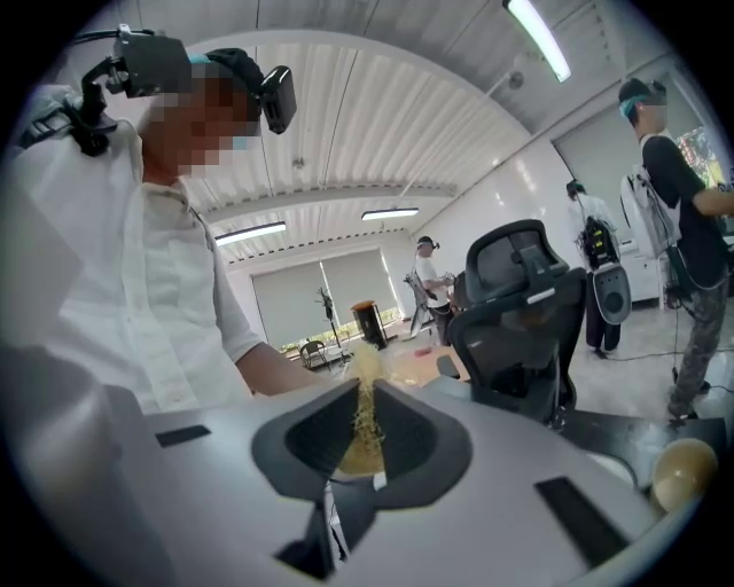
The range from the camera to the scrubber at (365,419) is 3.8 inches.
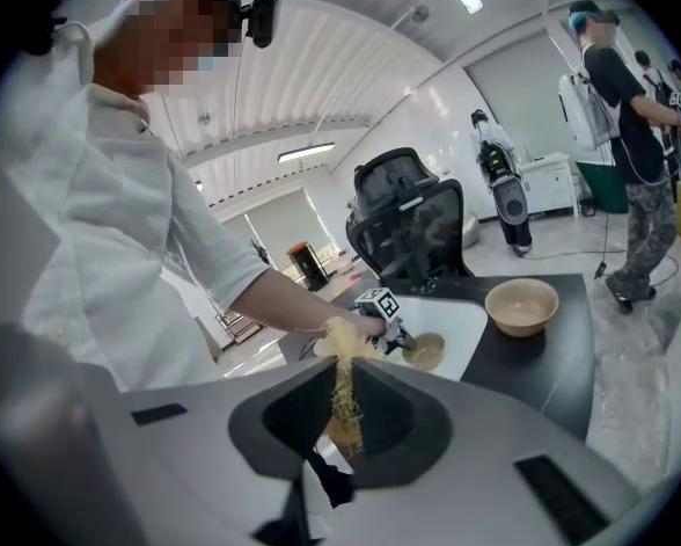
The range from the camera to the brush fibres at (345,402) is 3.8 inches.
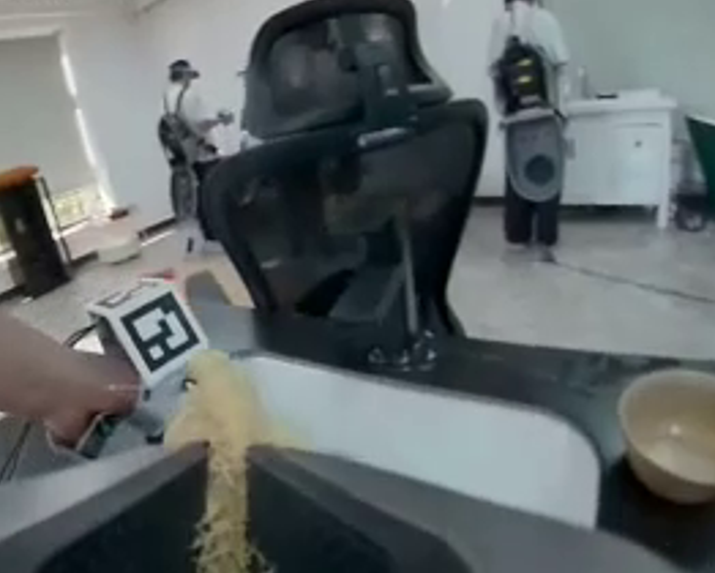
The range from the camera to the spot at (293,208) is 23.5 inches.
